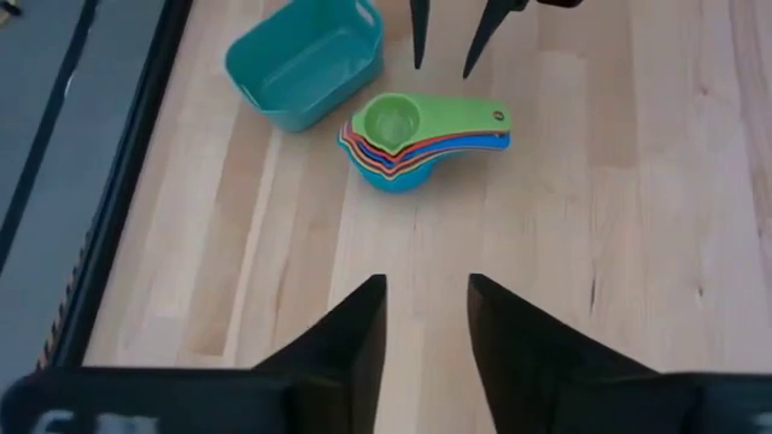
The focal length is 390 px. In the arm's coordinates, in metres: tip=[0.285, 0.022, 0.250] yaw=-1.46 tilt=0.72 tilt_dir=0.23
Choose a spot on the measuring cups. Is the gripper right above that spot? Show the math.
Measuring cups: pixel (404, 135)
Where the gripper would land: (432, 344)
Gap right in the picture ≈ -0.017 m
Gap up in the picture ≈ 0.174 m
Picture right, in the arm's axes = (cos(yaw), sin(yaw)) = (cos(-1.46), sin(-1.46)) = (0.111, -0.994)
Picture up, in the arm's axes = (-sin(yaw), cos(yaw)) = (0.994, 0.111)
Move = gap right × picture right + gap up × picture up = -0.017 × (0.111, -0.994) + 0.174 × (0.994, 0.111) = (0.171, 0.036) m
Goal = tip + move = (0.285, 0.022) + (0.171, 0.036) = (0.456, 0.058) m
Length of the move = √(0.171² + 0.036²) = 0.175 m
Lined up (within 0.02 m)? 0.175 ≥ 0.02, so no
